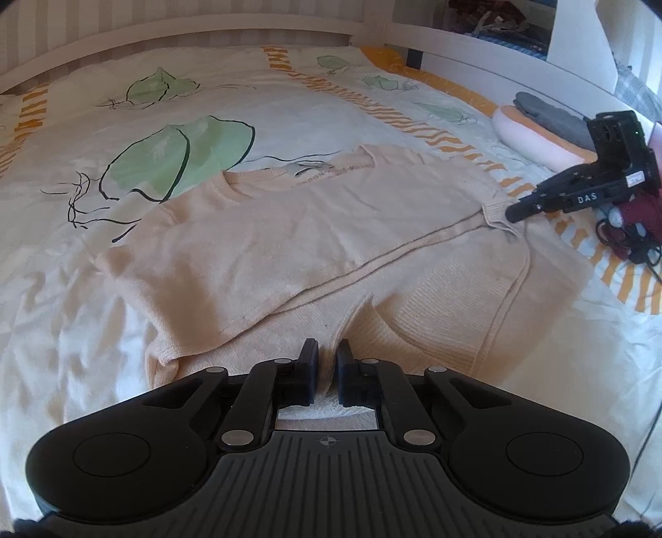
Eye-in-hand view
pixel <210, 118> distance to camera: 44.8 centimeters.
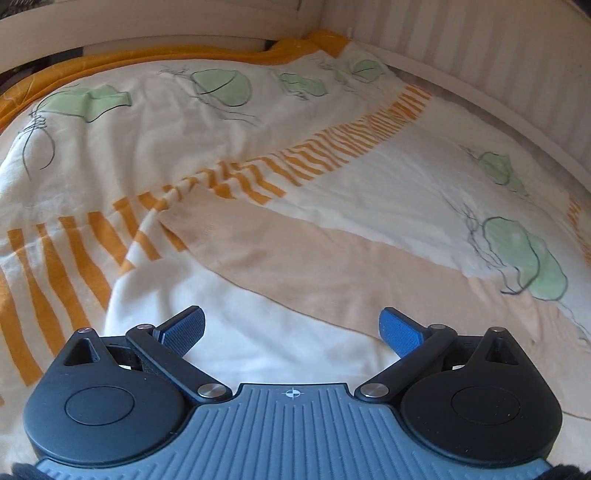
pixel <196, 338> distance to camera: 11.7 centimeters.
